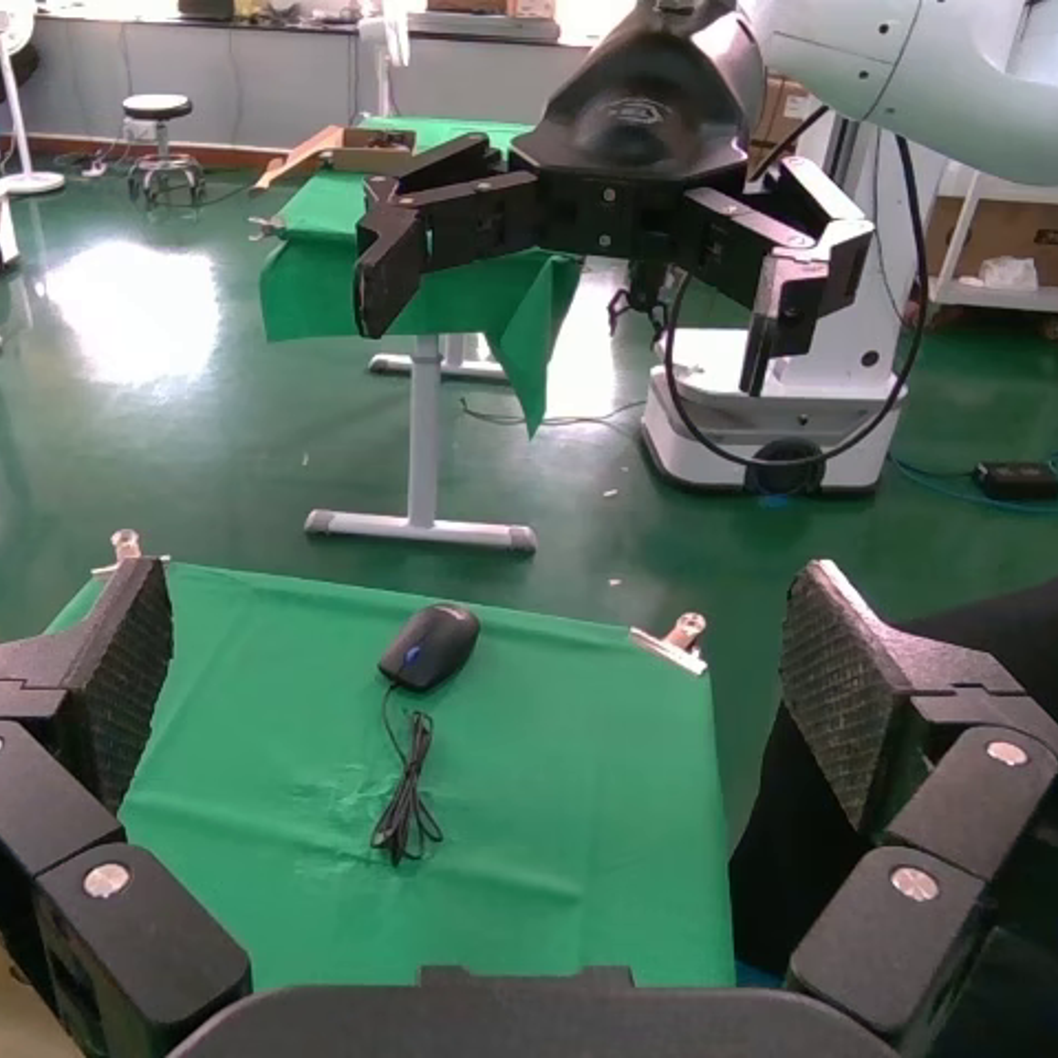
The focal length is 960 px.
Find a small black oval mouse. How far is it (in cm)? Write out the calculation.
Position in the image: (430, 642)
Edge pixels: (403, 626), (459, 669)
Size in pixels = √((459 − 403)² + (669 − 626)²) = 71 px
Actual size ≈ 6.1 cm
Distance from the camera = focal length × actual size / size in pixels = 960 × 6.1 / 71 = 82.5 cm
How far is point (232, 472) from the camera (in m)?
2.734
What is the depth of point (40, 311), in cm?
373.8
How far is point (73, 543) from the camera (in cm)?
242.1
